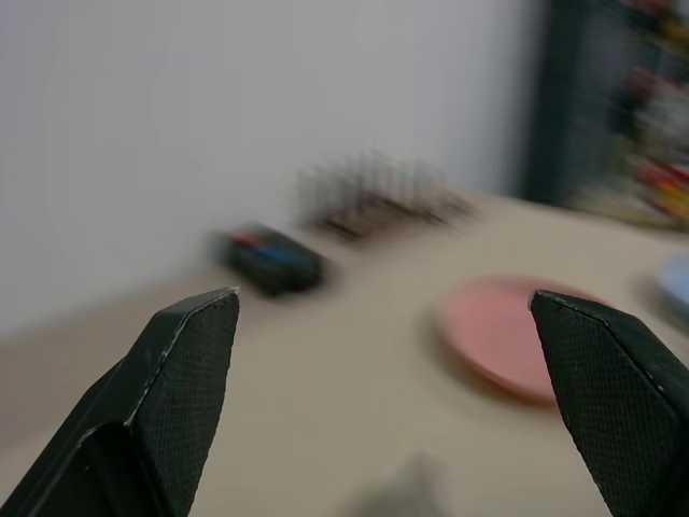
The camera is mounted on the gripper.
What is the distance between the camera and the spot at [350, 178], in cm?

77.6 cm

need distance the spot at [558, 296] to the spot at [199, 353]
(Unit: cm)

7.7 cm

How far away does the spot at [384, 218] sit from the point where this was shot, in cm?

81.6 cm

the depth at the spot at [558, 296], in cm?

9.5 cm

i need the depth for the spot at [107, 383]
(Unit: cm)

6.2 cm

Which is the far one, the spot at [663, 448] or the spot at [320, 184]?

the spot at [320, 184]

